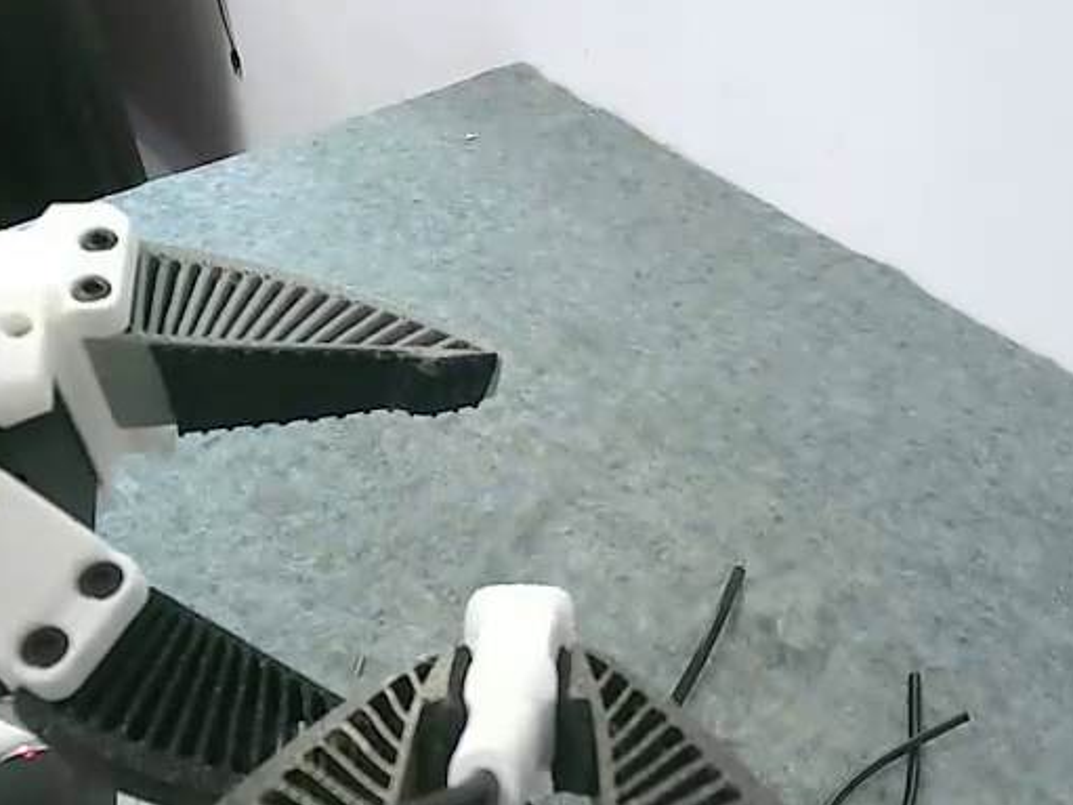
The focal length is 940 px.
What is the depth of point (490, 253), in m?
0.587
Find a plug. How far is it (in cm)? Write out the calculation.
Location: (513, 648)
Endpoints: (465, 705), (555, 715)
Size in pixels = √((555 − 465)² + (715 − 705)²) = 91 px
True size ≈ 1.1 cm
Depth = focal length × true size ÷ size in pixels = 940 × 1.1 ÷ 91 = 11.4 cm
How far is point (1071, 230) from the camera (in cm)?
48.6
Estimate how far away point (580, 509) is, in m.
0.446
